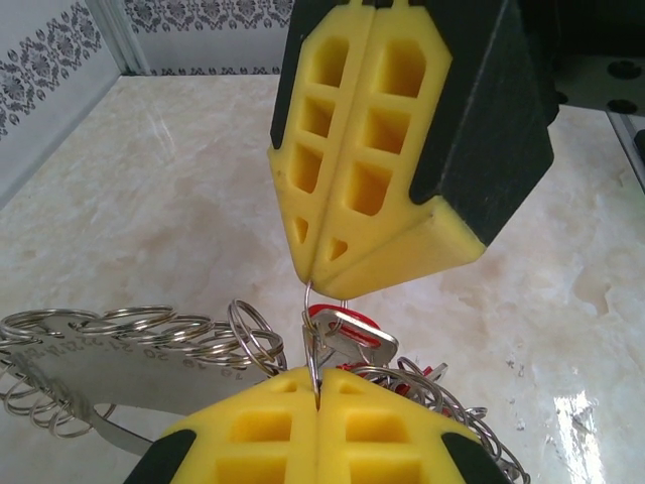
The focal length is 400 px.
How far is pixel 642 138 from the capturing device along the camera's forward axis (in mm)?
422

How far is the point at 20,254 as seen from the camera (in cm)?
42.2

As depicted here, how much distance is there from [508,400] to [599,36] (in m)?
0.261

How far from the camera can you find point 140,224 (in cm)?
43.1

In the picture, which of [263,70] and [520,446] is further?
[263,70]

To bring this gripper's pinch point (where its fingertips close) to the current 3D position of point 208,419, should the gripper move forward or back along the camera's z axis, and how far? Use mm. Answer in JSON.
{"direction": "back", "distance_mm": 26}

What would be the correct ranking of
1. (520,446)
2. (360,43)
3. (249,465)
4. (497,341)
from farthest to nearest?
(497,341)
(520,446)
(360,43)
(249,465)

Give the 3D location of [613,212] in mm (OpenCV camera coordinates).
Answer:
(284, -32, 374)

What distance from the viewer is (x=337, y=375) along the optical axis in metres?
0.086

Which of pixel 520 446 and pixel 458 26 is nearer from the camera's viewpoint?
pixel 458 26

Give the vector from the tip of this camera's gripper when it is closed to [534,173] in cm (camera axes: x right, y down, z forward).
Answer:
(5.2, -5.2, 0.2)

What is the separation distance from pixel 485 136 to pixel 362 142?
24mm

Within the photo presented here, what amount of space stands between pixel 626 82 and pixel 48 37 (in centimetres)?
71.0

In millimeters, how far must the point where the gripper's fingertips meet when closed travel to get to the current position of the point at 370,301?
252

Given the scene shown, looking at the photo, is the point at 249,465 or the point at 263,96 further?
the point at 263,96

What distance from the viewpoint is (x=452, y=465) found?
5.6 cm

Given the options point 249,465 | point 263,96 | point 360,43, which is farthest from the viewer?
point 263,96

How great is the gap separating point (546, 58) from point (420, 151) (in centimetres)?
4.4

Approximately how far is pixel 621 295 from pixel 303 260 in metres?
0.339

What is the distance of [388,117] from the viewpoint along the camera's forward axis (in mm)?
78

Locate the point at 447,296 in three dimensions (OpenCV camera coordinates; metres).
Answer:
(0.112, 0.044, 0.336)

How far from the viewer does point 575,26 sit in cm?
8.4

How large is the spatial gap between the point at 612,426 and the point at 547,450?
0.158 ft

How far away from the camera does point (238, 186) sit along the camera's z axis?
1.490 ft

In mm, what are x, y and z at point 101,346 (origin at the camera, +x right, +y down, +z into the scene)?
(-60, 28, 110)

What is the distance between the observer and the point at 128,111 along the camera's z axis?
23.11 inches

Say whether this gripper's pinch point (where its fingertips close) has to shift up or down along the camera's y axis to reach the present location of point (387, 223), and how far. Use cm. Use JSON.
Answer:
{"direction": "up", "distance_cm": 3.9}
